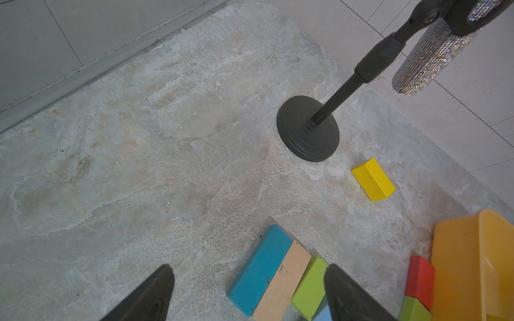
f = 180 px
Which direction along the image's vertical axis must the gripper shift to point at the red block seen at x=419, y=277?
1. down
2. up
1. down
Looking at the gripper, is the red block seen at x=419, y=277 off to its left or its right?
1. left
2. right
2. right
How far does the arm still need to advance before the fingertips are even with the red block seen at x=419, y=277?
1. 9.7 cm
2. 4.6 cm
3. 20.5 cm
1. 9.7 cm
